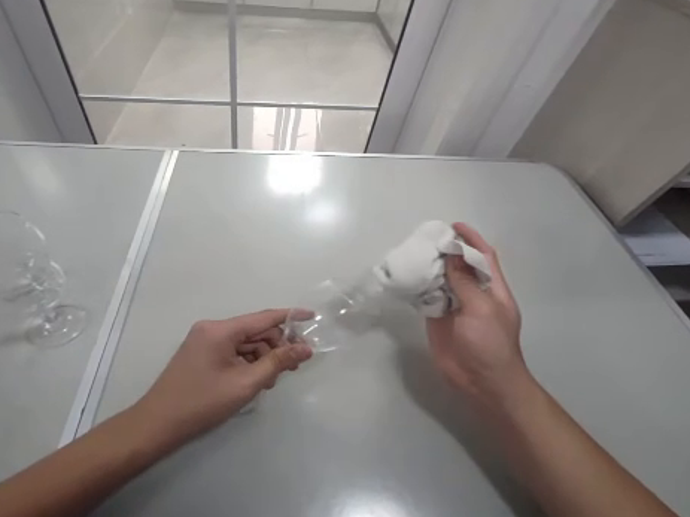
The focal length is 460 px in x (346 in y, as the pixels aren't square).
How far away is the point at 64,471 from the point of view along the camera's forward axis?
0.343 meters

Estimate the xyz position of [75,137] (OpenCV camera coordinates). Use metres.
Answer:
(-0.619, -0.362, 0.968)

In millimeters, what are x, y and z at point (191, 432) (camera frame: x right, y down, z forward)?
(-108, 156, 362)

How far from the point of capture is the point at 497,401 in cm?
38.8

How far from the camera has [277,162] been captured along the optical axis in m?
2.888

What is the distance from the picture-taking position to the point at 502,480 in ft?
1.360

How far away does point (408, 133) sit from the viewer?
3.488ft

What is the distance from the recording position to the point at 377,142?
111.8cm

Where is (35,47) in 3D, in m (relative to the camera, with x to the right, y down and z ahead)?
(-0.573, -0.509, 0.724)

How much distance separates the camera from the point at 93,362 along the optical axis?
44.5 cm

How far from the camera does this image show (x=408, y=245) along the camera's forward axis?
1.350 ft

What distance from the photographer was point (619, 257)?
0.628 meters

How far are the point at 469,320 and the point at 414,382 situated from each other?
0.116 m
